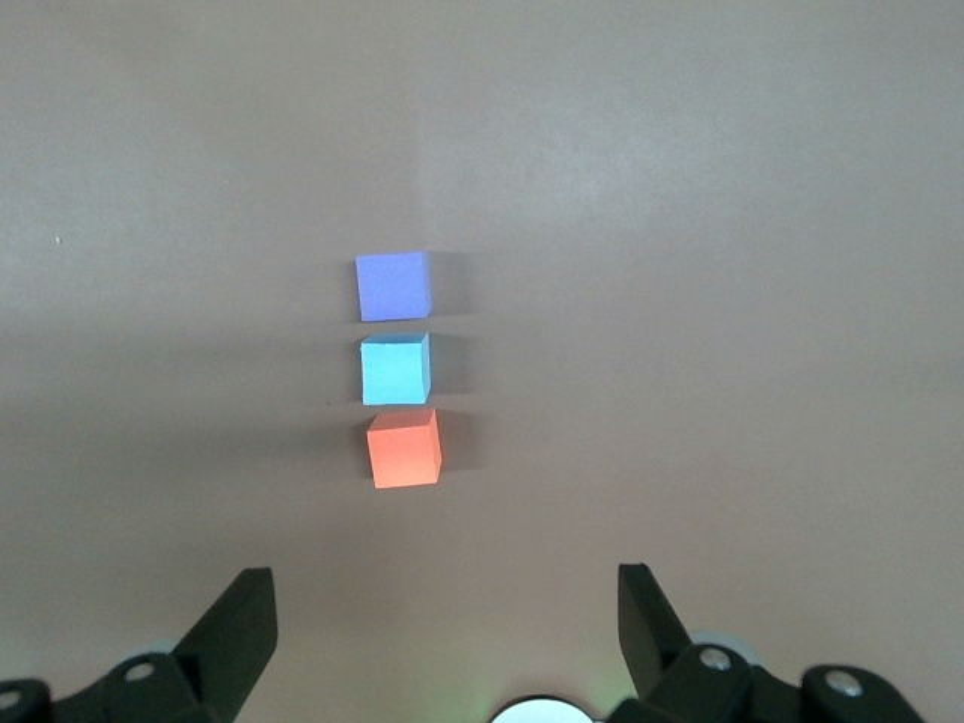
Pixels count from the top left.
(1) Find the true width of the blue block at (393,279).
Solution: about 2.6in
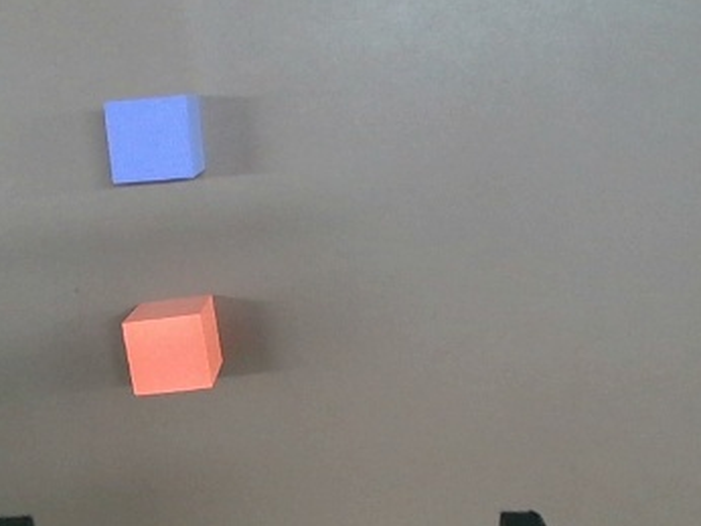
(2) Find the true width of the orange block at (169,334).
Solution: about 2.8in
